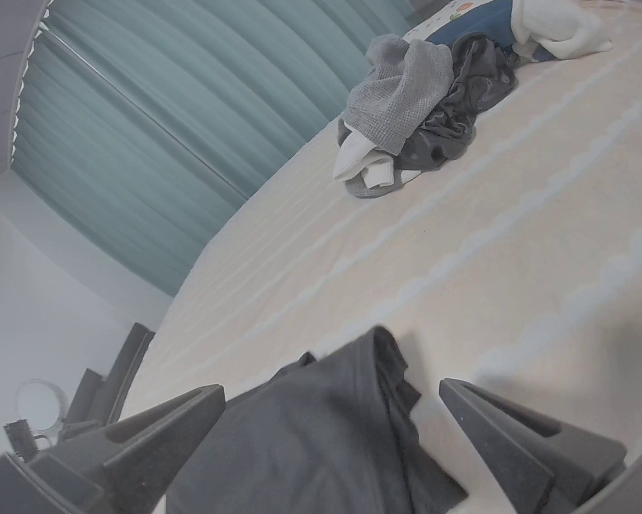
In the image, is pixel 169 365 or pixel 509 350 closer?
pixel 509 350

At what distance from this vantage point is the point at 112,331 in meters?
1.755

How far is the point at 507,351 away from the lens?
0.310 feet

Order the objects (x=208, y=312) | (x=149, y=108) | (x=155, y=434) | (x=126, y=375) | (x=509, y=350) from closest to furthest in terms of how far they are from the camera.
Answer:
(x=155, y=434) → (x=509, y=350) → (x=208, y=312) → (x=149, y=108) → (x=126, y=375)

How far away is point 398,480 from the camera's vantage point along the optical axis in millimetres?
75

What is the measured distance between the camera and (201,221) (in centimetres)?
180.4

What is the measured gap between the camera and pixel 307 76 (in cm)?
117.3

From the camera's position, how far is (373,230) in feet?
0.812

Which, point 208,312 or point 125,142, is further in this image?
point 125,142

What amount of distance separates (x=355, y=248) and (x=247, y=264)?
1.079ft

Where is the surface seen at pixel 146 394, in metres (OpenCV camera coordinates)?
(-0.525, 0.402, 0.534)

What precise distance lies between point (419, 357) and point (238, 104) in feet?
5.307

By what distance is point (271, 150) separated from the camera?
1.460 metres

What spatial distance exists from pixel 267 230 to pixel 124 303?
2371 mm

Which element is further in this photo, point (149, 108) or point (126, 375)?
point (126, 375)

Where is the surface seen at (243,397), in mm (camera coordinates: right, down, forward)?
(-84, 147, 218)

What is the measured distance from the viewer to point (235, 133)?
4.531 ft

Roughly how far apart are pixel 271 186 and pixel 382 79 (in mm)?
851

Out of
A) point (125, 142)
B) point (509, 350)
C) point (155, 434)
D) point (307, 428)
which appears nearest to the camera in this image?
point (155, 434)

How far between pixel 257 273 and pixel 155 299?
8.224 feet

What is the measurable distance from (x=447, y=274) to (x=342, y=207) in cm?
21.1

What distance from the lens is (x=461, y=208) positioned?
176 millimetres

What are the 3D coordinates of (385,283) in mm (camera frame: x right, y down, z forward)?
(54, 22, 188)
